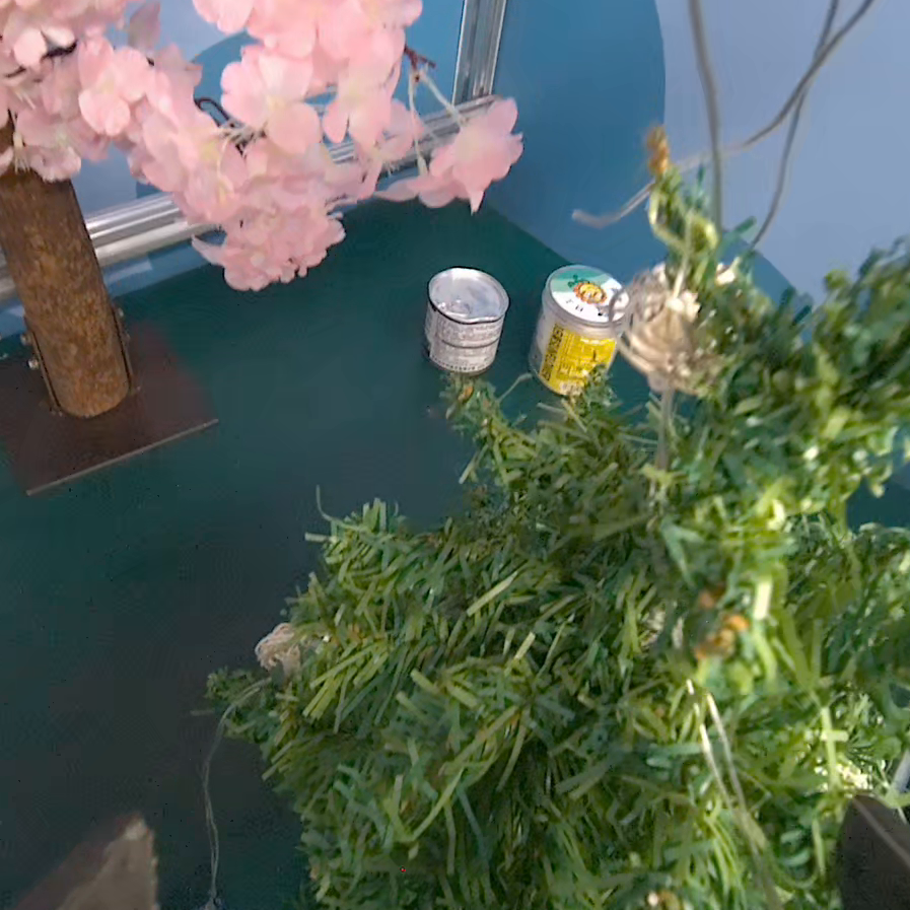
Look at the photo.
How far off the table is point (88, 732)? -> about 0mm
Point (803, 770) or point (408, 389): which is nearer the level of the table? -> point (408, 389)
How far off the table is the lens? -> about 446mm
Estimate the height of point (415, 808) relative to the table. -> about 253mm
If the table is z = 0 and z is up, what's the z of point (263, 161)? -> about 282mm
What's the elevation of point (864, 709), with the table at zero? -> about 307mm
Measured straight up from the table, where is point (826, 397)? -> about 374mm
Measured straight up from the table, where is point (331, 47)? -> about 323mm
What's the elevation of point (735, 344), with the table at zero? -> about 369mm
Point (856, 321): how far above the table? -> about 385mm
